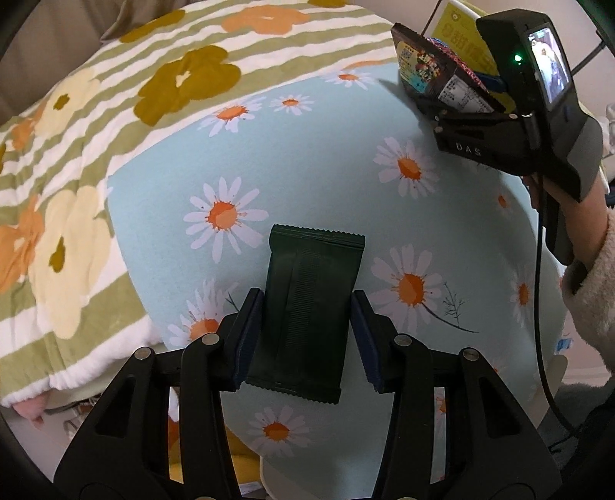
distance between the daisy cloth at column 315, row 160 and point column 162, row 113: 41 cm
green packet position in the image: column 308, row 307
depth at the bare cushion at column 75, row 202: not in view
